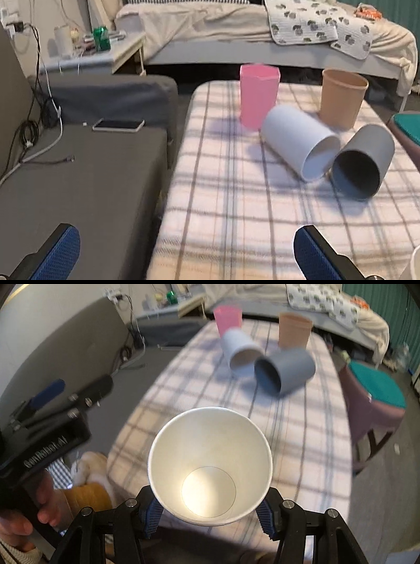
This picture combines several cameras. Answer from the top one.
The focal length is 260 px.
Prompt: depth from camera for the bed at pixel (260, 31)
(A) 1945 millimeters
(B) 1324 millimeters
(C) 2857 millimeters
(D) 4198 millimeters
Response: (B) 1324 millimeters

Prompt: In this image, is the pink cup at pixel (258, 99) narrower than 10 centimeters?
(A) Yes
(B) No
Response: (A) Yes

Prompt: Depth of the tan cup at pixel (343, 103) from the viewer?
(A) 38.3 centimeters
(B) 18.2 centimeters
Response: (A) 38.3 centimeters

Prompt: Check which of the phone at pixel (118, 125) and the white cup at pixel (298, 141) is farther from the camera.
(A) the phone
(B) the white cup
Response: (A) the phone

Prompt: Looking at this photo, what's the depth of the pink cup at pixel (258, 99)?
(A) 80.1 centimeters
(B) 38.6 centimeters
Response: (B) 38.6 centimeters

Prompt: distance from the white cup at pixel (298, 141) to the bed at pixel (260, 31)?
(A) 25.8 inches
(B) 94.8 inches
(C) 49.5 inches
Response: (C) 49.5 inches

